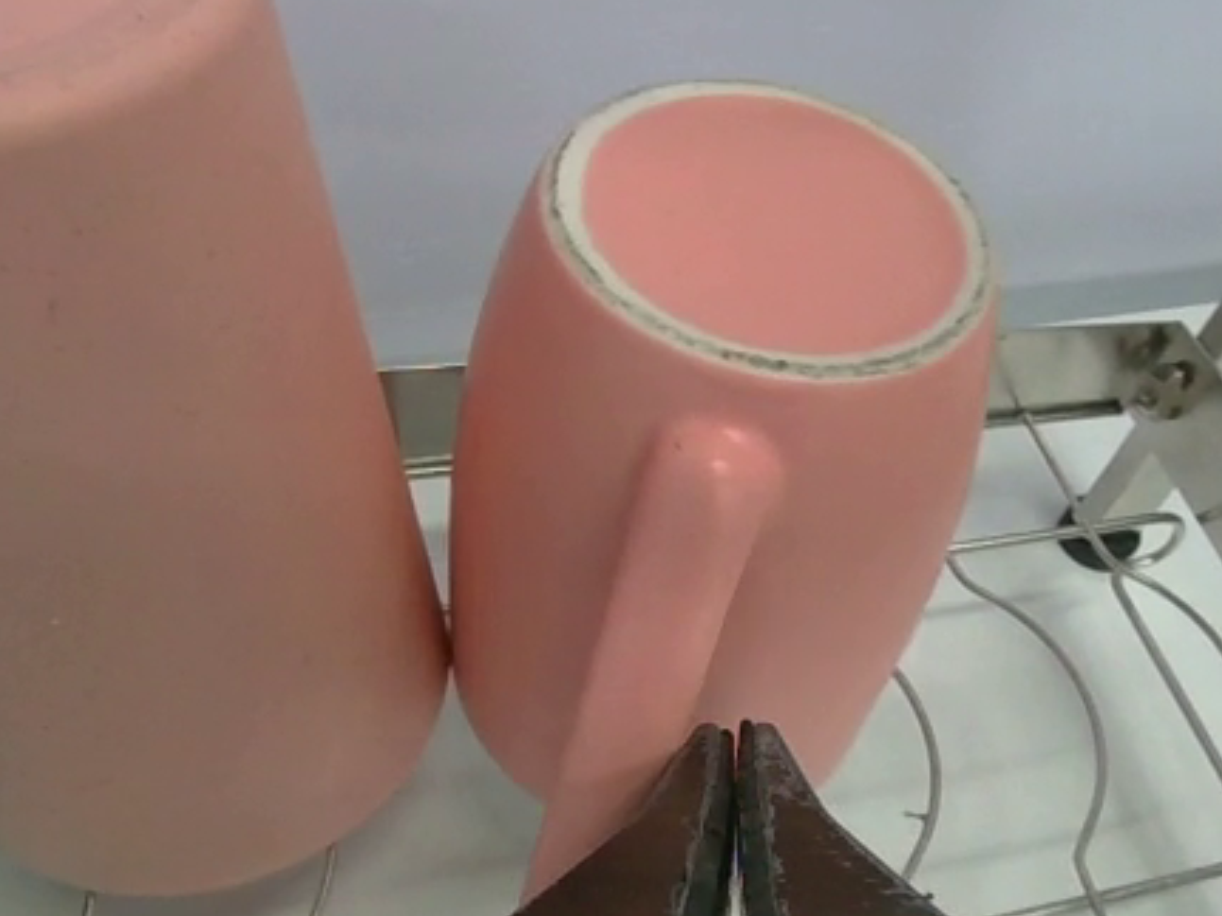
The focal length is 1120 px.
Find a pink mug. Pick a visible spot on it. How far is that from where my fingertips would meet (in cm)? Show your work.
Where the fingertips would meet: pixel (742, 747), depth ≈ 14.9 cm
Pink mug: pixel (730, 358), depth ≈ 12.1 cm
Ahead = object depth - fingertip depth = 12.1 - 14.9 = -2.8 cm
Right of the fingertips ≈ -0.1 cm
Down from the fingertips ≈ -4.6 cm
Total distance = sqrt(ahead^2 + right^2 + down^2) = sqrt((-2.8)^2 + (-0.1)^2 + (-4.6)^2) = 5.4 cm
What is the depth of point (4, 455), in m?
0.107
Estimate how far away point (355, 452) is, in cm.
14.4
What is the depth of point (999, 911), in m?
0.255
